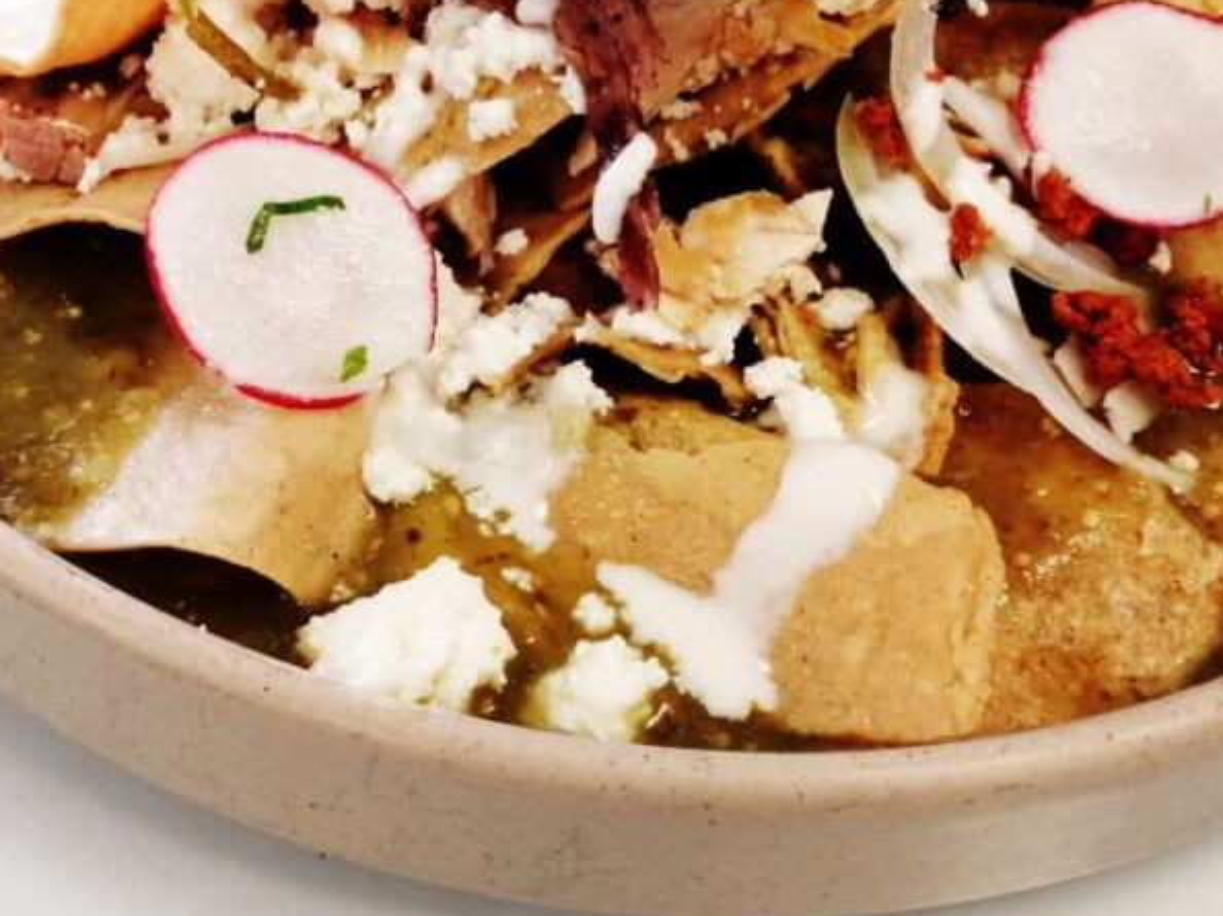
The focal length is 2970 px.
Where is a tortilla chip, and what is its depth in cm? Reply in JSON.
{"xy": [845, 616], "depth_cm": 34.9}
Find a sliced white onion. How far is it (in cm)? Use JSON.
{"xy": [972, 299], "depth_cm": 38.1}
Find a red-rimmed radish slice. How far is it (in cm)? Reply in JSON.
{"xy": [291, 268], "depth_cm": 37.3}
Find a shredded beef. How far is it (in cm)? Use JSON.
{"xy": [614, 99], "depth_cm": 38.4}
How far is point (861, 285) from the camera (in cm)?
38.9
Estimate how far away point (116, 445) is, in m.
0.369
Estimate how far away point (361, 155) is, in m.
0.385
